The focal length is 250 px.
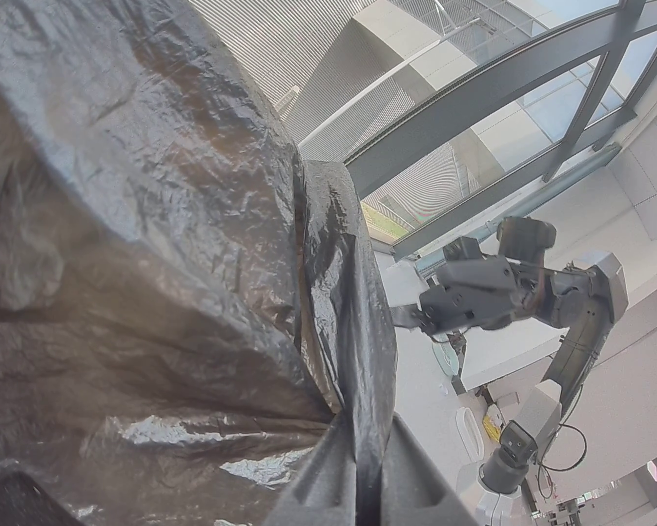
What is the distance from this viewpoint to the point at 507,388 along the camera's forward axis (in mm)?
2705

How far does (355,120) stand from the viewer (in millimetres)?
857

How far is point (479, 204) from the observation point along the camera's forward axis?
204.5 centimetres

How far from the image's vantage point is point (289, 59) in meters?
0.565

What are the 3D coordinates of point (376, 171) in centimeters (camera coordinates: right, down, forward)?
(18.5, -36.5, 97.2)

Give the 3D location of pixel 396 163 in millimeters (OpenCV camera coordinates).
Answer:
(257, -390, 931)

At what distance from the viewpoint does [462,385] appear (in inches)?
76.98

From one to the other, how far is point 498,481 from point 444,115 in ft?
3.677

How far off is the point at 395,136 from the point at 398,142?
0.030 metres

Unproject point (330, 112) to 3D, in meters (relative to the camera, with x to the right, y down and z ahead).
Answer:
(-0.004, -0.500, 0.783)

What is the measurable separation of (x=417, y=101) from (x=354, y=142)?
0.300 metres

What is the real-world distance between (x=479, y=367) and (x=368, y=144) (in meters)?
2.096

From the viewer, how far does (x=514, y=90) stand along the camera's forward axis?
692 millimetres

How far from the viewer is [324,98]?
0.723 meters

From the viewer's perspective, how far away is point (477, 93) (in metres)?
0.762

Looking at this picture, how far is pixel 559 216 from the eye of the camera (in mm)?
2273

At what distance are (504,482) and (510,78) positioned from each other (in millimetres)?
1244
